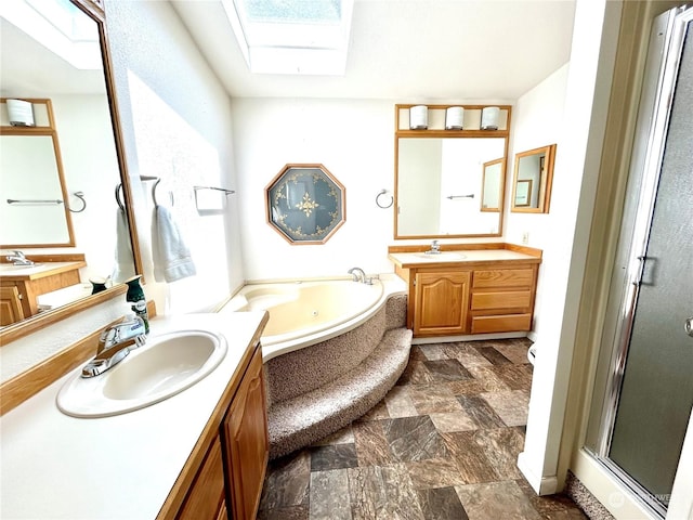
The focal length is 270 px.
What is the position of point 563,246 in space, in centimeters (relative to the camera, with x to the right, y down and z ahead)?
(87, -5, 108)

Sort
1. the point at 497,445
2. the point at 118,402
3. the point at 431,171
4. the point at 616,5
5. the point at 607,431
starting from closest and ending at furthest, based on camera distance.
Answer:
1. the point at 118,402
2. the point at 616,5
3. the point at 607,431
4. the point at 497,445
5. the point at 431,171

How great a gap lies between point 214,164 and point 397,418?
229 centimetres

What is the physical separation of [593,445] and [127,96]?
2.53m

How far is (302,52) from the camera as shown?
2102 millimetres

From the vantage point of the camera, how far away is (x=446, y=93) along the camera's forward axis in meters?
2.61

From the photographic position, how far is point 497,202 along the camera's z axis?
2.91m

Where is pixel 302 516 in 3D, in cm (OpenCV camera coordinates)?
(-19, 114, 120)

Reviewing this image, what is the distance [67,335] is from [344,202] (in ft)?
7.51

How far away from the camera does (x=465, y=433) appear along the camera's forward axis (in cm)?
162

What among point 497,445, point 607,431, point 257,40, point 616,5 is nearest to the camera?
point 616,5

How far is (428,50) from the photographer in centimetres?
194

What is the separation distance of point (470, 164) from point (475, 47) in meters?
1.14

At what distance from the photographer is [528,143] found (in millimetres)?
2607

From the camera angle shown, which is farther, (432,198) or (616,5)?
(432,198)

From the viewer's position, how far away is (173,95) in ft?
5.10

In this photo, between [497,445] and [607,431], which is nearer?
[607,431]

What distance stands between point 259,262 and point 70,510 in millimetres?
2487

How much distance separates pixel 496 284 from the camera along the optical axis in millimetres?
2549

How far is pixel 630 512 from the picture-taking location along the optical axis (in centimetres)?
102

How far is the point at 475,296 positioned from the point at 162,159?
261cm

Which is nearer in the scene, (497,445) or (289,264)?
(497,445)

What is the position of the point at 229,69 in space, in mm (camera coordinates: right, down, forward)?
(-914, -1479, 2109)
